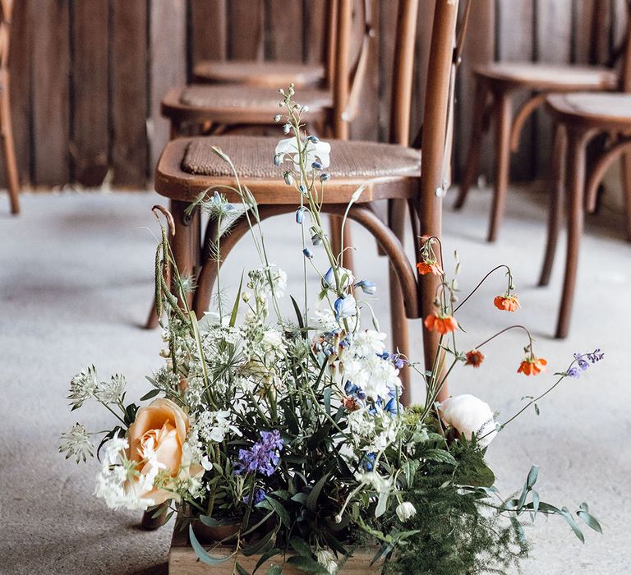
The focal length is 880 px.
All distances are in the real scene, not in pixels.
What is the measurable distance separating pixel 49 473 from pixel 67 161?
2.11m

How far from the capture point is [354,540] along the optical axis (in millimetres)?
1027

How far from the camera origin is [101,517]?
50.3 inches

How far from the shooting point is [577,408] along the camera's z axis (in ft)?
5.52

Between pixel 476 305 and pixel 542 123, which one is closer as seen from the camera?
pixel 476 305

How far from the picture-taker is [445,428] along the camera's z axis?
111 centimetres

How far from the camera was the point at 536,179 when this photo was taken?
3533mm

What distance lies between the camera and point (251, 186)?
1225 mm

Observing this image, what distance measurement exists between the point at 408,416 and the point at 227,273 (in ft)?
4.57

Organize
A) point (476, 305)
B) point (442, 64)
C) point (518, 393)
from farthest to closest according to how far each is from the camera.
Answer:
1. point (476, 305)
2. point (518, 393)
3. point (442, 64)

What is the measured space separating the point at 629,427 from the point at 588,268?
1009mm

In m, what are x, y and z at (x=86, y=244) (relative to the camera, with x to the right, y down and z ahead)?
(-0.69, -0.13, 2.65)

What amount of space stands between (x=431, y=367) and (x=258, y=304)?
38cm

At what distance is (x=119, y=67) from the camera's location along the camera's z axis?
325 cm

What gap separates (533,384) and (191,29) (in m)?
2.07

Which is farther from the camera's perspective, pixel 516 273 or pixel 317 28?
pixel 317 28

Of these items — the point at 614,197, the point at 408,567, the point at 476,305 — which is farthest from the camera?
the point at 614,197

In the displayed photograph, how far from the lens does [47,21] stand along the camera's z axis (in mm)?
3186

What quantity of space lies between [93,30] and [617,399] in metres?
2.34

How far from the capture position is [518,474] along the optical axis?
4.69ft

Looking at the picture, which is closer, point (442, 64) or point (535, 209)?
point (442, 64)

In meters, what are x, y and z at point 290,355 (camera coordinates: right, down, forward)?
(-0.03, 0.08, 1.06)

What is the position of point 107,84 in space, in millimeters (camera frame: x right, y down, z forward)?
(-768, -750, 3258)
